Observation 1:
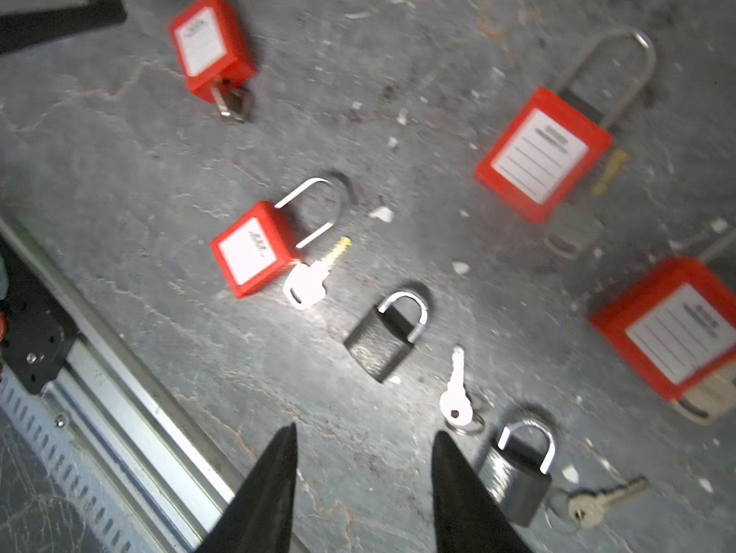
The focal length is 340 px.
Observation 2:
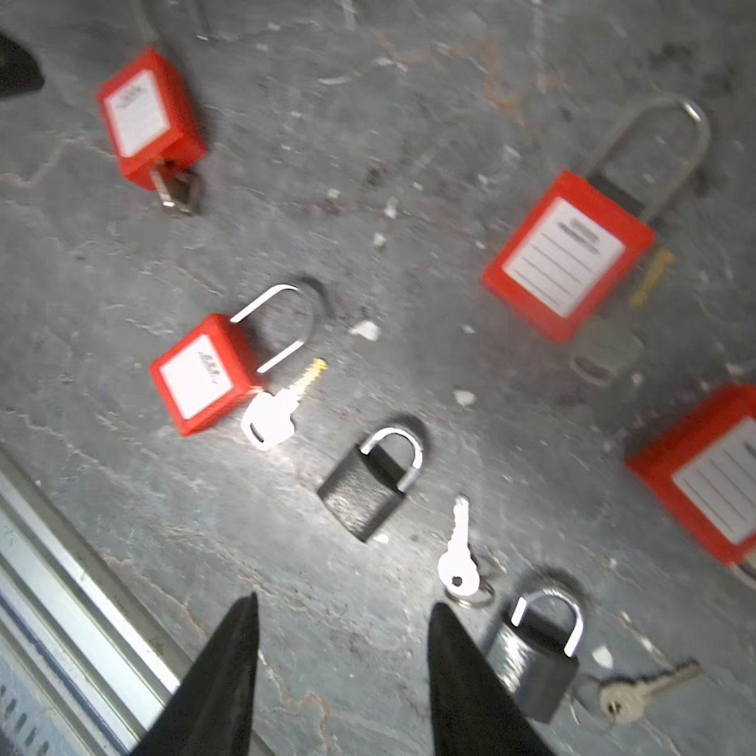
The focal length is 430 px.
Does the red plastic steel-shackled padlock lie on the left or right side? Right.
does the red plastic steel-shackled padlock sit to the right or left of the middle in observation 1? Right.
